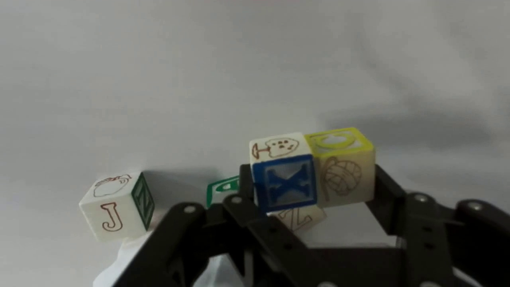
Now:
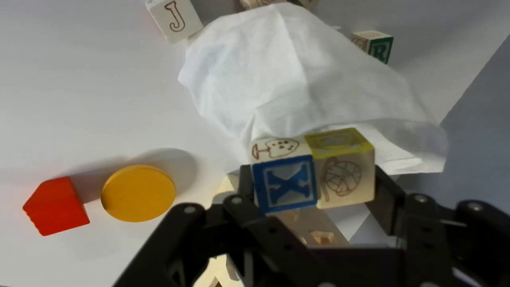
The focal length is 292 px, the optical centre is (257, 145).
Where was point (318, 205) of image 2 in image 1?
moved
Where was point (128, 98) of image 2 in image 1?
[49, 262]
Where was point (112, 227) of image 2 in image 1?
out of view
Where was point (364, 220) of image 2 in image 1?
out of view
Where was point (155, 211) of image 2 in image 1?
out of view
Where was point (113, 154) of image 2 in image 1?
out of view
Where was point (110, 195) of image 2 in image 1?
out of view
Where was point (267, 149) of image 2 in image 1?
moved
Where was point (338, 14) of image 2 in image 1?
[336, 233]
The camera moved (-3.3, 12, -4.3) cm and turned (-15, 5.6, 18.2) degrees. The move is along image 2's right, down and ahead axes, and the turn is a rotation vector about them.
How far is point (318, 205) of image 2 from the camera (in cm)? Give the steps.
Same point in image 1: it moved, so can't triangulate
Estimated depth: about 14.9 cm
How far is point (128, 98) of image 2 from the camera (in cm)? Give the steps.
Same point in image 1: (49, 262)
Lens distortion: small
With the camera's turn undone = (49, 262) rotated by (15, -5.6, -18.2) degrees = (61, 246)
Parallax in y = 246 - 98 = 148 px
Pixels from centre = 246 - 145 = 101 px
Depth = (focal length * move down - pixels from centre * move ahead) / parallax = (292 * 12 - 101 * (-4.3)) / 148 = (3504 - (-434.3)) / 148 = 3938.3 / 148 = 26.6 cm
